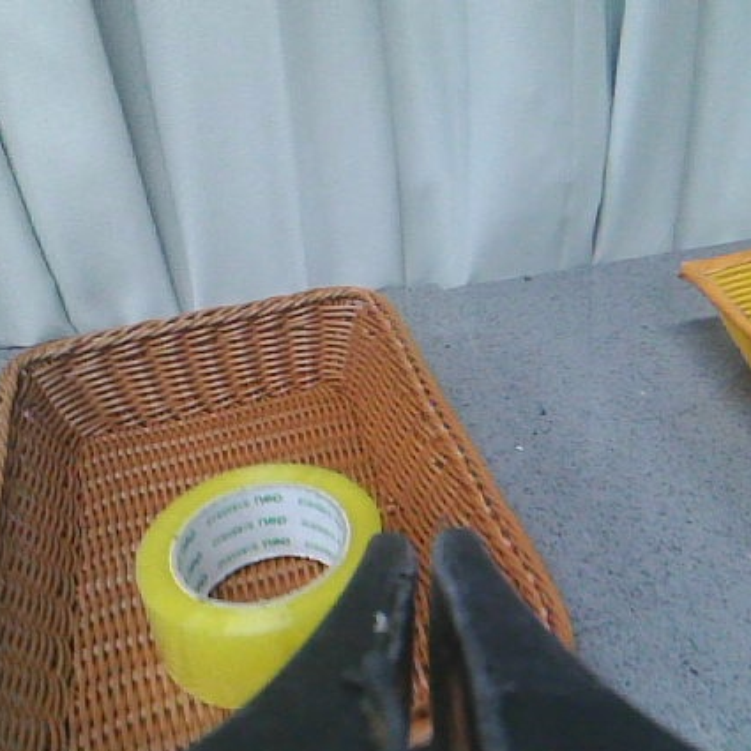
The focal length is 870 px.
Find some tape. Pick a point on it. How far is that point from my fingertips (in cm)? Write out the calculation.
Where the fingertips would meet: at (413, 636), depth ≈ 11.6 cm
Tape: at (251, 513), depth ≈ 43.0 cm
Ahead = object depth - fingertip depth = 43.0 - 11.6 = 31.4 cm
Right of the fingertips ≈ -8.1 cm
Down from the fingertips ≈ 2.8 cm
Total distance = √(ahead² + right² + down²) = √(31.4² + (-8.1)² + 2.8²) = 32.5 cm
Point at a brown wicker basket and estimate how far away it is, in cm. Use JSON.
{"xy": [55, 705], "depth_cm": 38.0}
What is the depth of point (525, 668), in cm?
7.6
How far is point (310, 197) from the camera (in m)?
0.649
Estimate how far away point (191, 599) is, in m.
0.363
